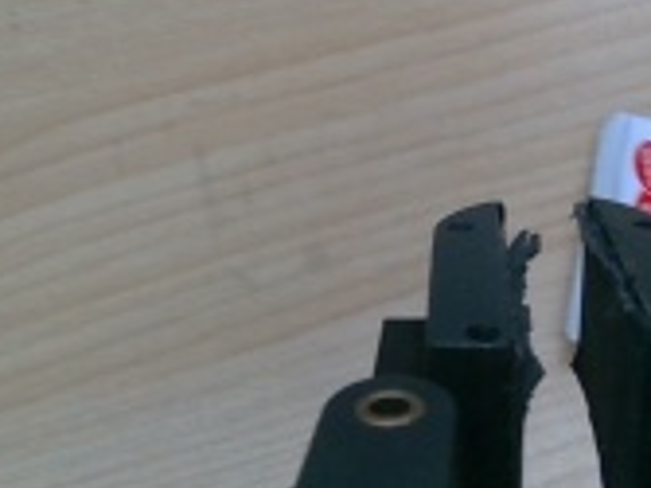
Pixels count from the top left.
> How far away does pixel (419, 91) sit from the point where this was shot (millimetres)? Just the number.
214
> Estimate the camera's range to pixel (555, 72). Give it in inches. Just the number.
8
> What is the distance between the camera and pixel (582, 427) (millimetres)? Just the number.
163
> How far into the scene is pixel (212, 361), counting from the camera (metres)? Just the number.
0.18
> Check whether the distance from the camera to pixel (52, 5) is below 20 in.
yes
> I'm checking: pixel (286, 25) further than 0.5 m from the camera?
no
